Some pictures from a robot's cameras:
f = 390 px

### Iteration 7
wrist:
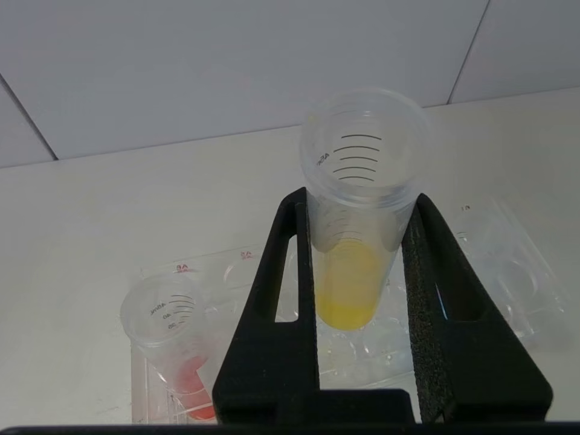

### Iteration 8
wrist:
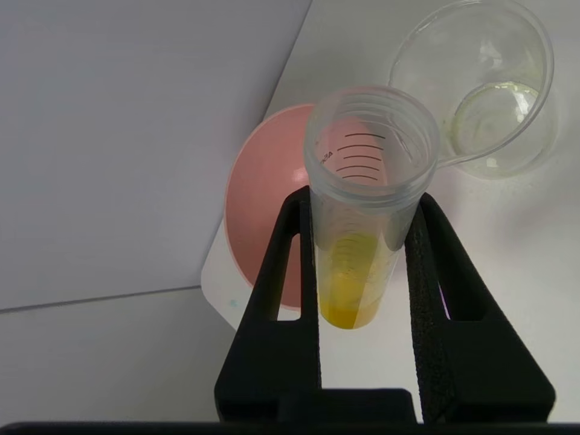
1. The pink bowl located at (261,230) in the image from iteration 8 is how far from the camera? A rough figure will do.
Approx. 34 centimeters
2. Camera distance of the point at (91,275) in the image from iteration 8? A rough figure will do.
Approx. 35 centimeters
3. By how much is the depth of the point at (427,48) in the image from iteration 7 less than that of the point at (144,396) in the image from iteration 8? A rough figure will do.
14 centimeters
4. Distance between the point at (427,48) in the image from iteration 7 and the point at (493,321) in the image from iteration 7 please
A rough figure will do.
Approx. 35 centimeters
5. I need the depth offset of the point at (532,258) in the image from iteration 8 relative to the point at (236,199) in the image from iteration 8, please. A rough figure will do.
Approx. -8 centimeters
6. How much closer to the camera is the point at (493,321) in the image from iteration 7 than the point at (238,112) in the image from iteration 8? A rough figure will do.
31 centimeters
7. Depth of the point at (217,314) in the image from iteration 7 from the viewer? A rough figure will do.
Approx. 29 centimeters
